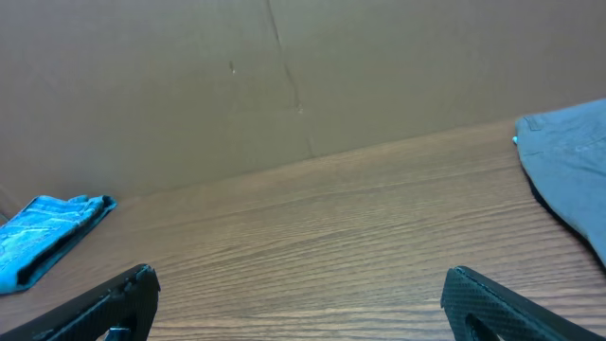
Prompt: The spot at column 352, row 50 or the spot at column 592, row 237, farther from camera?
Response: The spot at column 352, row 50.

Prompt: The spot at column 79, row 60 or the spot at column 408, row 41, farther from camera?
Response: The spot at column 79, row 60.

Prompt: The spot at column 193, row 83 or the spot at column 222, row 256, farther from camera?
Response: The spot at column 193, row 83.

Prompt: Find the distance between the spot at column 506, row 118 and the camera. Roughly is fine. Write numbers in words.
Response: Fifty-six centimetres.

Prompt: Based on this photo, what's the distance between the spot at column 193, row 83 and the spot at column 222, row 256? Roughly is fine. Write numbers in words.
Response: Thirty-five centimetres.

